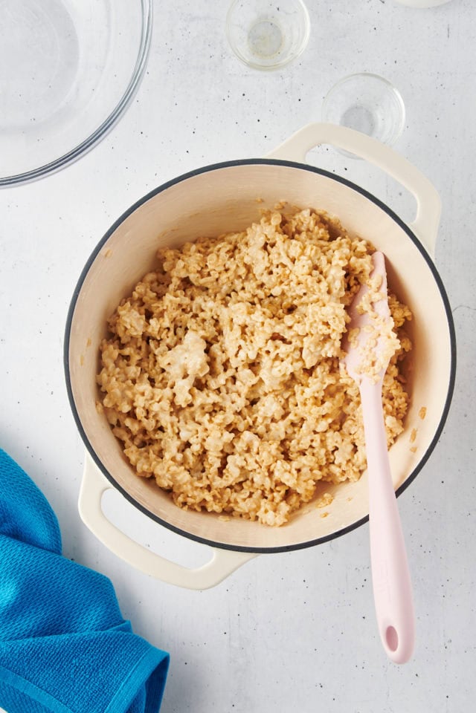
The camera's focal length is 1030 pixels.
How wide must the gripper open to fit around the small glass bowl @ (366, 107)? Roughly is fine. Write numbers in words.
Six centimetres.
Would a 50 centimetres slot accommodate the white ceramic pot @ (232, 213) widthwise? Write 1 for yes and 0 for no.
1
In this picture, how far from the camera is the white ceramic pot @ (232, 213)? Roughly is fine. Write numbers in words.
Seventy-three centimetres.
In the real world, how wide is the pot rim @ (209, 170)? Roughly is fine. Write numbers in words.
Twenty-five centimetres.
